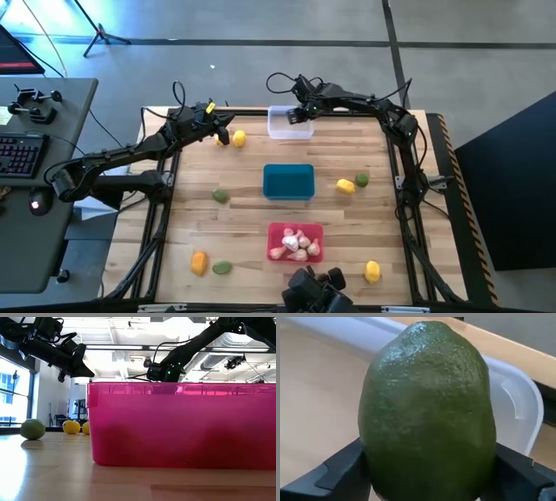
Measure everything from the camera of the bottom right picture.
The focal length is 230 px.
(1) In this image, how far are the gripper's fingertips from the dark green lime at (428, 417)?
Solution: Distance is 3.9 centimetres.
